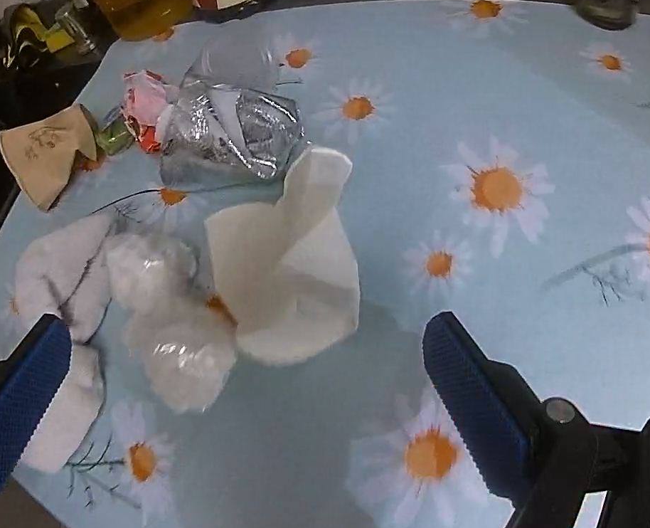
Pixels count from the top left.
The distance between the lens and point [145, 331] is 21 centimetres.
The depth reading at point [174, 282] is 23 centimetres.
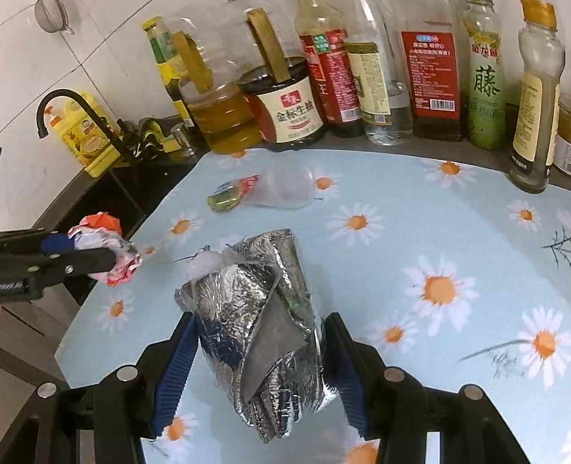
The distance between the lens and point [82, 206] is 65 centimetres.
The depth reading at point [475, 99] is 26 centimetres.
